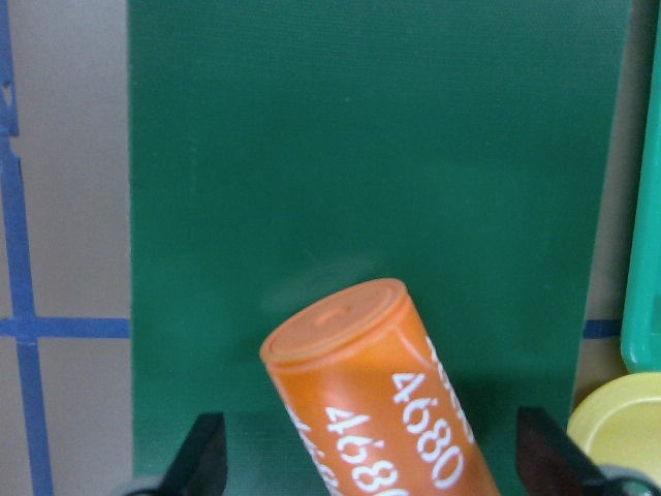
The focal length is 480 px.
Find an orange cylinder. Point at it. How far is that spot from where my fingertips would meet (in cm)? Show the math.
Where the fingertips would meet: at (367, 421), depth ≈ 16.0 cm
Orange cylinder: at (354, 367), depth ≈ 12.2 cm
Forward = object depth - fingertip depth = 12.2 - 16.0 = -3.8 cm
Right of the fingertips ≈ -0.6 cm
Down from the fingertips ≈ -2.7 cm
Straight-line distance = sqrt(forward^2 + right^2 + down^2) = sqrt((-3.8)^2 + (-0.6)^2 + (-2.7)^2) = 4.7 cm
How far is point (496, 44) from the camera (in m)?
0.145
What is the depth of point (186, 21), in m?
0.140
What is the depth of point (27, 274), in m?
0.222
